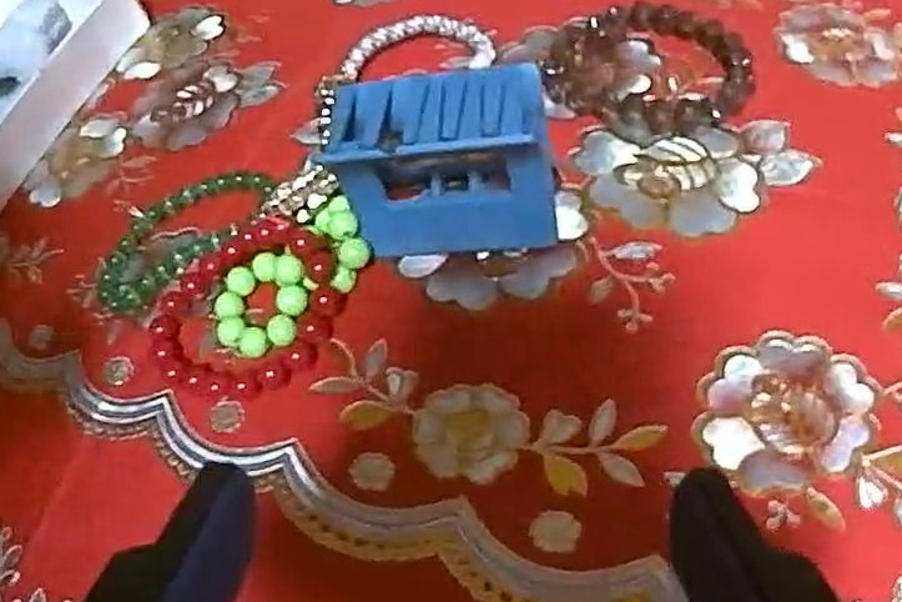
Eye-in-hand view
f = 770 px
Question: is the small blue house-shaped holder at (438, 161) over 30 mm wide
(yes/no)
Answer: yes

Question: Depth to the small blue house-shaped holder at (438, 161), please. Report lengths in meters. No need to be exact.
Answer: 0.22

